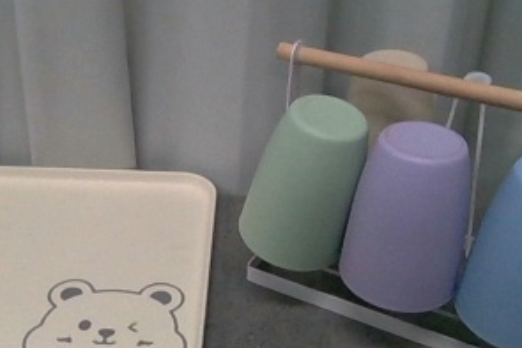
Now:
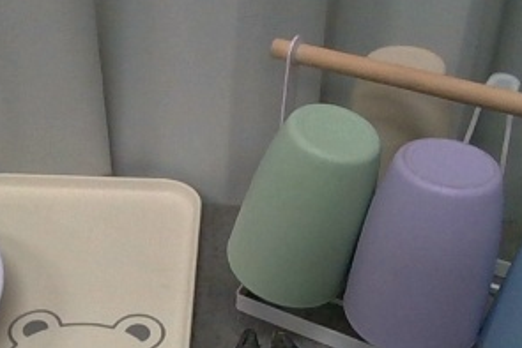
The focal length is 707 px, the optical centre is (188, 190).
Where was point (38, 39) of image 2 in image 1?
[74, 46]
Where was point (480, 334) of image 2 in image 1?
[455, 291]
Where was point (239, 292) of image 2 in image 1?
[250, 265]
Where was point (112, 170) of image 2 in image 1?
[137, 164]
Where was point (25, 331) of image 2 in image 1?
[63, 295]
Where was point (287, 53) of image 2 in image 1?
[290, 55]
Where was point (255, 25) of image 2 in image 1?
[264, 33]
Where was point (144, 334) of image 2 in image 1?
[166, 299]
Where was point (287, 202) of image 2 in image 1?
[289, 176]
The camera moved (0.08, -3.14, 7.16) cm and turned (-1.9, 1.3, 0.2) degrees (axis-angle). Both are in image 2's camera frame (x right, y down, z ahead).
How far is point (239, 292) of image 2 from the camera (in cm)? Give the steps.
Match in image 1: (250, 265)
Lens distortion: small
Without the rotation = (250, 265) rotated by (1.9, -1.3, -0.2) degrees = (234, 241)
Parallax in y = 241 - 292 = -51 px
Pixels from centre = 241 - 190 = 51 px
Depth = (focal length * move down - pixels from centre * move ahead) / parallax = (707 * (-3.14) - 51 * 7.16) / (-51) = (-2219.98 - 365.16) / (-51) = -2585.14 / (-51) = 50.7 cm
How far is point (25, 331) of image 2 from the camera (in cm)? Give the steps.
Match in image 1: (63, 295)
Lens distortion: small
Without the rotation = (63, 295) rotated by (1.9, -1.3, -0.2) degrees = (47, 272)
Parallax in y = 272 - 331 = -59 px
Pixels from centre = 272 - 190 = 82 px
Depth = (focal length * move down - pixels from centre * move ahead) / parallax = (707 * (-3.14) - 82 * 7.16) / (-59) = (-2219.98 - 587.12) / (-59) = -2807.1 / (-59) = 47.6 cm
